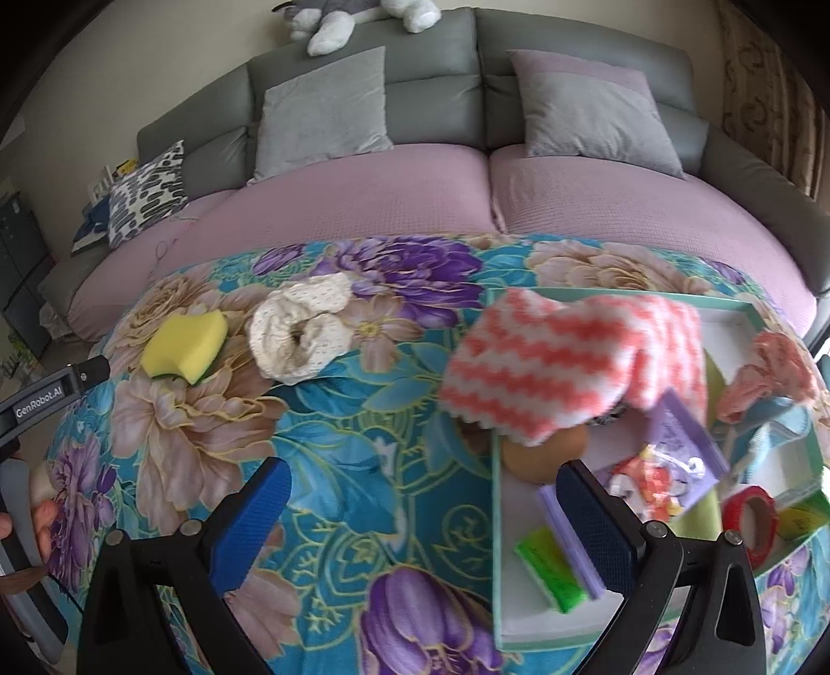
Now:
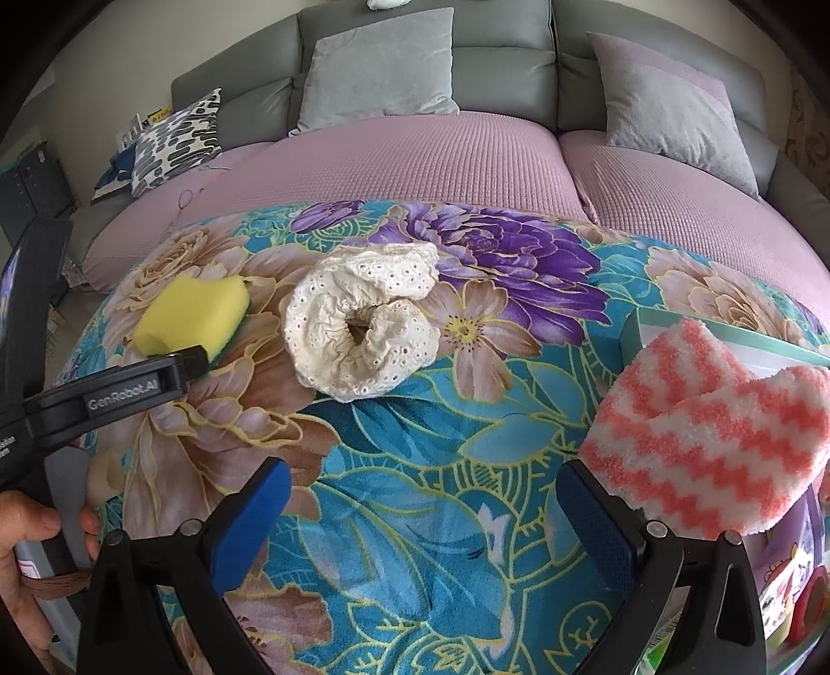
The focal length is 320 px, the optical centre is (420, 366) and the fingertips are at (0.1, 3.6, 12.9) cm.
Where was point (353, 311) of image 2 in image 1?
[294, 325]
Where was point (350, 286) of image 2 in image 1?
[289, 308]
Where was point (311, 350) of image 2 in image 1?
[268, 354]
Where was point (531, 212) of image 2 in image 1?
[440, 232]
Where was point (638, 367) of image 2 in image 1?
[472, 329]
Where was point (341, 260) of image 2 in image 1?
[281, 291]
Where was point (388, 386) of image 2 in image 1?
[316, 369]
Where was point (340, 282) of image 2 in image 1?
[283, 306]
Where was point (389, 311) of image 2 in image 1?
[315, 321]
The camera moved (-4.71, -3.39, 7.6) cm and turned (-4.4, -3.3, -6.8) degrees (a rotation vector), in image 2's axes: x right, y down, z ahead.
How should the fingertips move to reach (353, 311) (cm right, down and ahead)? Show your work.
Match in image 1: (294, 325)
Lens distortion: too large to triangulate
Depth ≈ 17.3 cm
Right of the camera = (x - centre x) · depth / focal length = (353 - 420) · 17.3 / 320 = -3.6 cm
Down from the camera = (y - centre y) · depth / focal length = (311 - 366) · 17.3 / 320 = -3.0 cm
Offset = (right, down, depth) - fingertips = (-3.6, -3.0, 17.3) - (0.1, 3.6, 12.9) = (-3.7, -6.6, 4.4) cm
Would closing now pinch that exact spot? no
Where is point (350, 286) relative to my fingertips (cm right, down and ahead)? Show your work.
Match in image 1: (289, 308)
Lens distortion: too large to triangulate
Depth ≈ 16.2 cm
Right of the camera ≈ -3.7 cm
Down from the camera ≈ -4.2 cm
Offset = (right, down, depth) - fingertips = (-3.7, -4.2, 16.2) - (0.1, 3.6, 12.9) = (-3.8, -7.8, 3.3) cm
Would closing now pinch that exact spot? no
